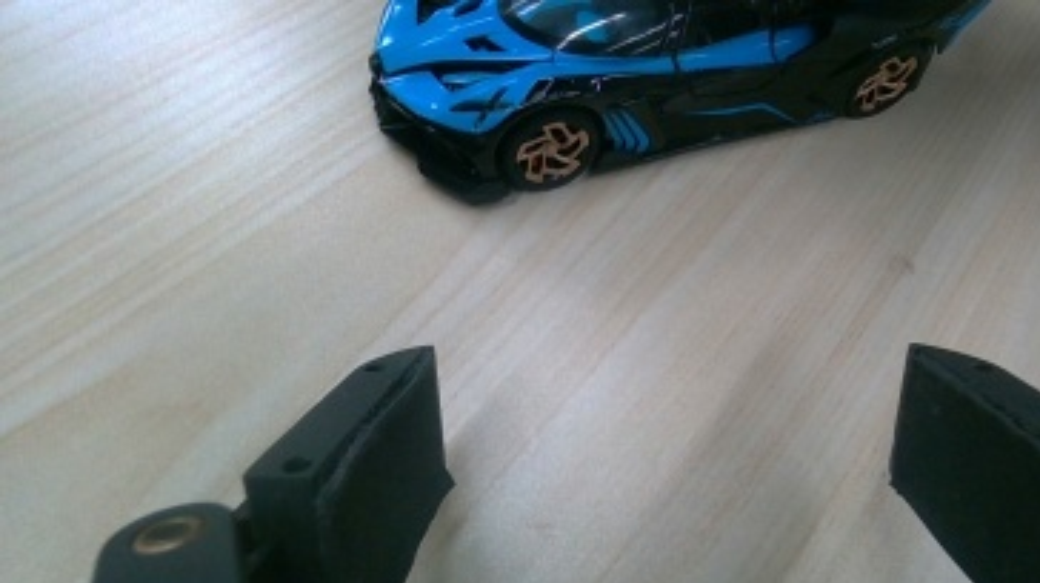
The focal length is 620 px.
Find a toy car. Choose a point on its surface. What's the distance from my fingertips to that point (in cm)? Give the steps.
Where the fingertips would meet: at (658, 384), depth ≈ 11.4 cm
Toy car: at (644, 72), depth ≈ 13.5 cm
Ahead = object depth - fingertip depth = 13.5 - 11.4 = 2.1 cm
Right of the fingertips ≈ -0.1 cm
Down from the fingertips ≈ -6.6 cm
Total distance = √(ahead² + right² + down²) = √(2.1² + (-0.1)² + (-6.6)²) = 6.9 cm
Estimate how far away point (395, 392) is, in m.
0.080
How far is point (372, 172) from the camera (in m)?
0.143
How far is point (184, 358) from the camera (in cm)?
11.8
